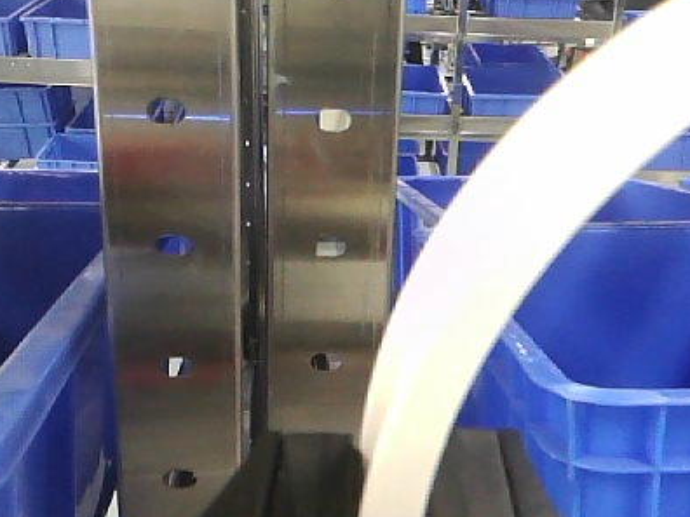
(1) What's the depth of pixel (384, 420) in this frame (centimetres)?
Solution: 9.6 cm
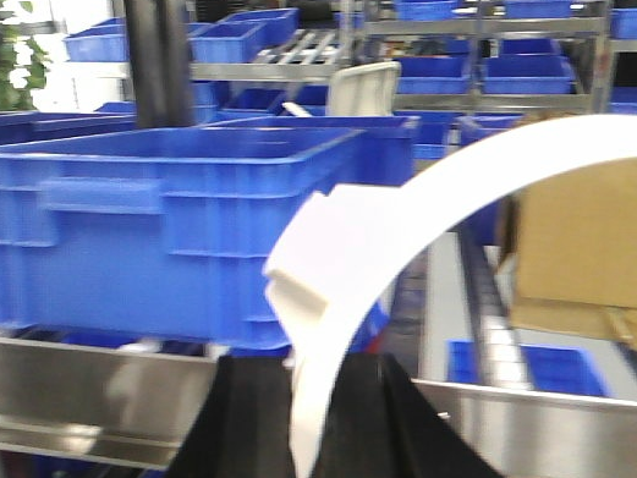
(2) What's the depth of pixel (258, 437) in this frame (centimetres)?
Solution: 9.0 cm
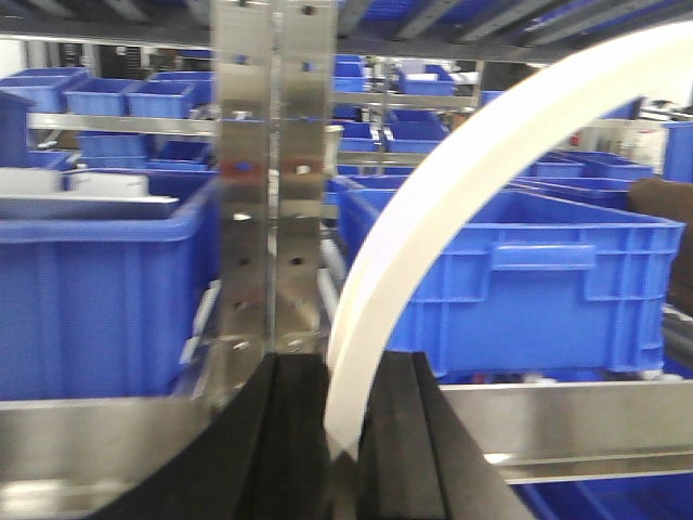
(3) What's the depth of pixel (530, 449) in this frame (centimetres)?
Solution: 55.1 cm
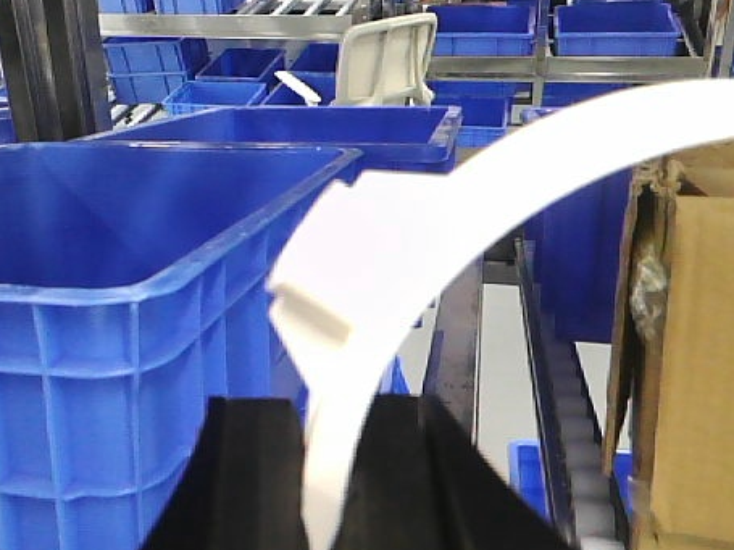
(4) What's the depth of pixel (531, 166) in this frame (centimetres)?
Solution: 10.2 cm
